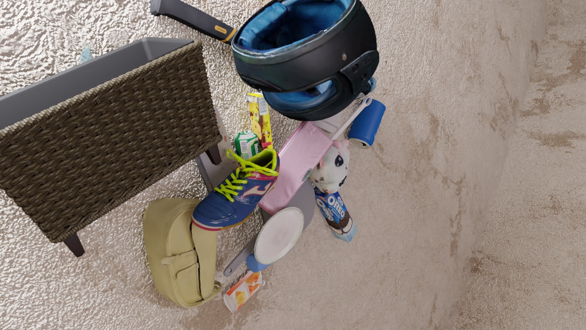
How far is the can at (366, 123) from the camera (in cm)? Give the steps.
Opposite edges: (375, 99), (357, 146)
Actual size ≈ 15.3 cm
Size in pixels = sqrt((375 - 357)^2 + (146 - 99)^2) = 50 px
Focal length ≈ 420 px
Distance from the camera = focal length * actual size / size in pixels = 420 * 15.3 / 50 = 128.5 cm
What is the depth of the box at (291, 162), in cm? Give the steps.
Opposite edges: (320, 128), (262, 208)
Actual size ≈ 23.2 cm
Size in pixels = sqrt((320 - 262)^2 + (208 - 128)^2) = 99 px
Distance from the camera = focal length * actual size / size in pixels = 420 * 23.2 / 99 = 98.4 cm
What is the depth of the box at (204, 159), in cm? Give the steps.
Opposite edges: (214, 106), (209, 191)
Actual size ≈ 18.0 cm
Size in pixels = sqrt((214 - 209)^2 + (191 - 106)^2) = 85 px
Distance from the camera = focal length * actual size / size in pixels = 420 * 18.0 / 85 = 88.9 cm
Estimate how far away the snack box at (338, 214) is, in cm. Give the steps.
Opposite edges: (317, 187), (343, 240)
Actual size ≈ 17.6 cm
Size in pixels = sqrt((343 - 317)^2 + (240 - 187)^2) = 59 px
Distance from the camera = focal length * actual size / size in pixels = 420 * 17.6 / 59 = 125.3 cm
